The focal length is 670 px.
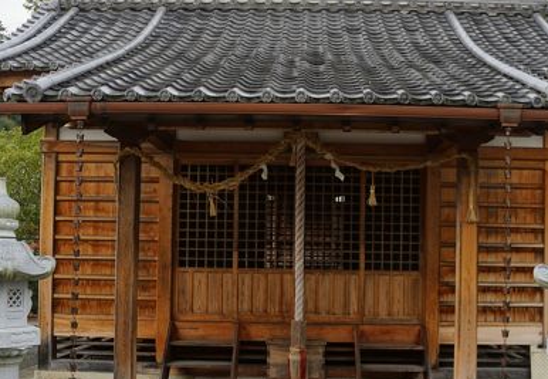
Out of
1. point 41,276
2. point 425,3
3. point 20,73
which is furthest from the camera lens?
point 425,3

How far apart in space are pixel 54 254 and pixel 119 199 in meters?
2.52

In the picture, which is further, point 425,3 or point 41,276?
point 425,3

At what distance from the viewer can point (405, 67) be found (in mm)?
7518

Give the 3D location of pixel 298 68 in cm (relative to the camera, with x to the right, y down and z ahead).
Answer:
(27, -131, 744)

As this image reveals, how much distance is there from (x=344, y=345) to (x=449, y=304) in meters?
1.46

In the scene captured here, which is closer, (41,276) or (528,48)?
(41,276)

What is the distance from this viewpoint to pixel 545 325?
855 cm

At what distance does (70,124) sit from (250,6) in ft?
16.3

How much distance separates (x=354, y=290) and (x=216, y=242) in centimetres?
193

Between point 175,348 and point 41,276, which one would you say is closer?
point 41,276

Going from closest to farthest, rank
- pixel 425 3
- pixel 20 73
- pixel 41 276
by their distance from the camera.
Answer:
pixel 41 276
pixel 20 73
pixel 425 3

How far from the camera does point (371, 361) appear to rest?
853 centimetres

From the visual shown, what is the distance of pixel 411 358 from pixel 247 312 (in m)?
2.19

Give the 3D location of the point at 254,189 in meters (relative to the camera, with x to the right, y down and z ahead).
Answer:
(-0.25, 0.01, 8.91)

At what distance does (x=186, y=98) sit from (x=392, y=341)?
4.37 metres

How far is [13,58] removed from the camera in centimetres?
825

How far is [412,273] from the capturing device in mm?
8694

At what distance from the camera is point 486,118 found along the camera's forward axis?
19.5 feet

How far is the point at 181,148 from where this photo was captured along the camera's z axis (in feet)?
28.8

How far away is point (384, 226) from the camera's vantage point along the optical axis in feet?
28.9

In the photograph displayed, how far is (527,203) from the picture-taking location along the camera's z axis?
8.67m

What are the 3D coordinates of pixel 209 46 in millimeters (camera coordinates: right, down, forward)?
(-830, -1839, 8850)
